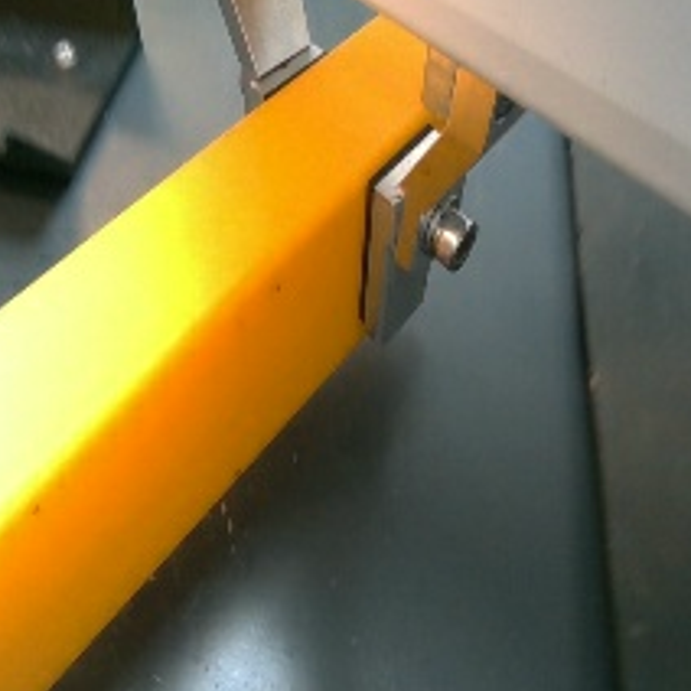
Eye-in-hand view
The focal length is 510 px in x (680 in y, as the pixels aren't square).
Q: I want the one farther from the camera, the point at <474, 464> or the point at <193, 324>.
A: the point at <474, 464>
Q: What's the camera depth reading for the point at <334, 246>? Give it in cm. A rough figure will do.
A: 13 cm
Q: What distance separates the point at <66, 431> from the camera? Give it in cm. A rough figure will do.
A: 10 cm
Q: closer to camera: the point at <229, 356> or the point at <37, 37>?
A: the point at <229, 356>
